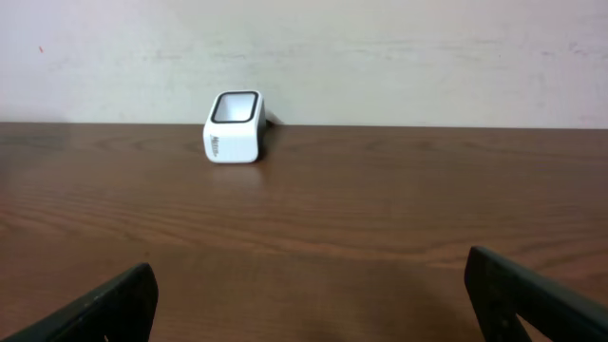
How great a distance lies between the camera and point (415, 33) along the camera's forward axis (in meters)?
0.50

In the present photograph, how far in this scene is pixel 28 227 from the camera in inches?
15.41

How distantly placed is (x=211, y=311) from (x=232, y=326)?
27 millimetres

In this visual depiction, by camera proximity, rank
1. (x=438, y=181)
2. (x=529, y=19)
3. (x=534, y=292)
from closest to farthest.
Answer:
1. (x=534, y=292)
2. (x=438, y=181)
3. (x=529, y=19)

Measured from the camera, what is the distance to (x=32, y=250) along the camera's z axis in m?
0.35

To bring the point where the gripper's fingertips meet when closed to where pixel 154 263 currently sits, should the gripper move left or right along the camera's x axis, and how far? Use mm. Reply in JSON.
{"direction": "left", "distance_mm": 156}

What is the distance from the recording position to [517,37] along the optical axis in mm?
474

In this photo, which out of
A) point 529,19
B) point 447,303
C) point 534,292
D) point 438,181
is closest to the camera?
point 534,292

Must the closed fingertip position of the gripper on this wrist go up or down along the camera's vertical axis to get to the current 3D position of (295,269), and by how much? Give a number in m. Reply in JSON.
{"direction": "down", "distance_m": 0.065}

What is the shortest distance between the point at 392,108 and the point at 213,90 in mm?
351

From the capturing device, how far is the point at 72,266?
1.079 feet

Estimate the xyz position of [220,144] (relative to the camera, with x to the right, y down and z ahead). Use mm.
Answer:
(-126, -39, 482)

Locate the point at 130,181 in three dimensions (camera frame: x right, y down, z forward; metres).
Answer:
(-0.262, 0.019, 0.472)

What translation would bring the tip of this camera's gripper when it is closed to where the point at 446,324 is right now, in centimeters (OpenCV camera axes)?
(11.9, 9.2, 15.5)

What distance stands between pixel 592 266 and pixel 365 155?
29.6 cm

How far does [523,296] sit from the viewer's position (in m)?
0.07

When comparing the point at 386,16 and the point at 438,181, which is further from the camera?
the point at 386,16

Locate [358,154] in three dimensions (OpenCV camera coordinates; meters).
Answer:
(0.093, -0.025, 0.503)

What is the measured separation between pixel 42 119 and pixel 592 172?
1078 millimetres

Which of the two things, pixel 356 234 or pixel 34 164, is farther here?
pixel 34 164

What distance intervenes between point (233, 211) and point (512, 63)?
494 millimetres

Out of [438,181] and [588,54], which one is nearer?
[438,181]

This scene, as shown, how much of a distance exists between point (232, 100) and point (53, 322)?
49.0cm

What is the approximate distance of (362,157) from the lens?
19.52 inches

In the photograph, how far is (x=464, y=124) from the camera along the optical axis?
1.831 feet

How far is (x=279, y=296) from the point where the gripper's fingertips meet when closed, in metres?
0.21

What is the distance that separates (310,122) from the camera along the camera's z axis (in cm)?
61.1
